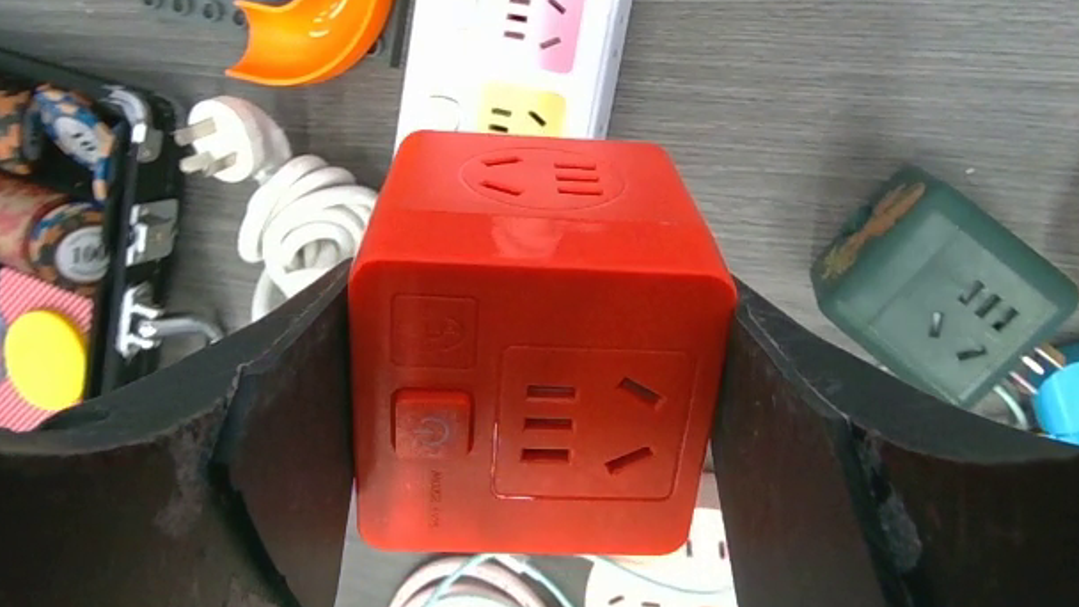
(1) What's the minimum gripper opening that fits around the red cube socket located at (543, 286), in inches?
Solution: The red cube socket located at (543, 286): about 2.2in.
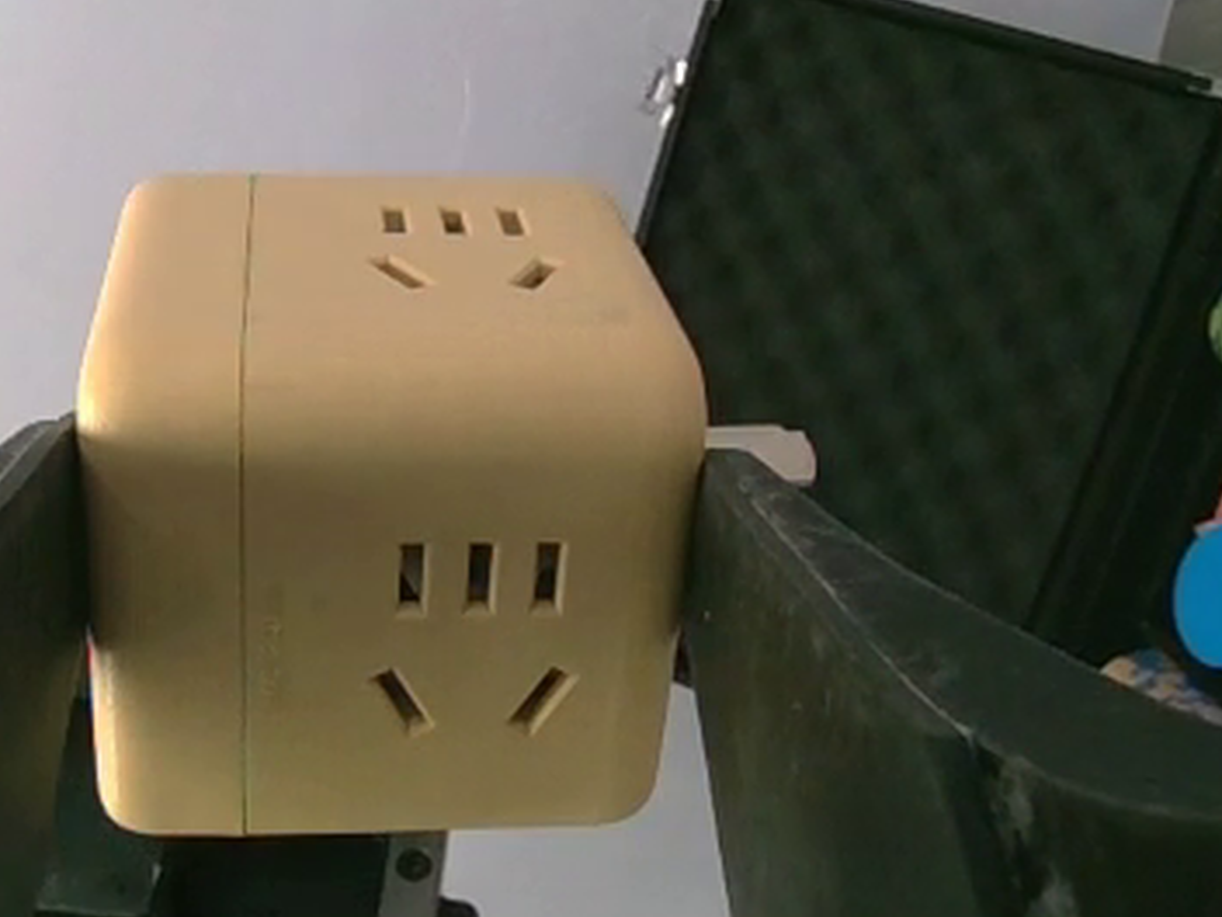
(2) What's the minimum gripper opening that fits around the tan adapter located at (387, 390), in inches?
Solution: The tan adapter located at (387, 390): about 2.1in.
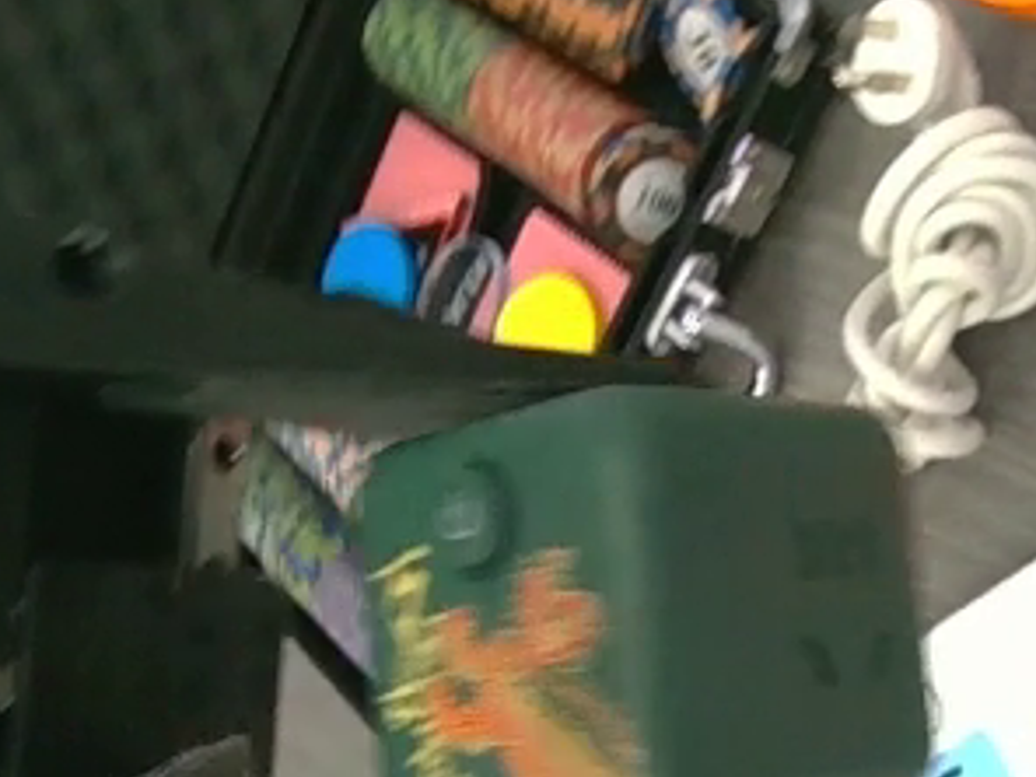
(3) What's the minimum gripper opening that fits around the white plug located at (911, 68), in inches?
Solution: The white plug located at (911, 68): about 1.3in.
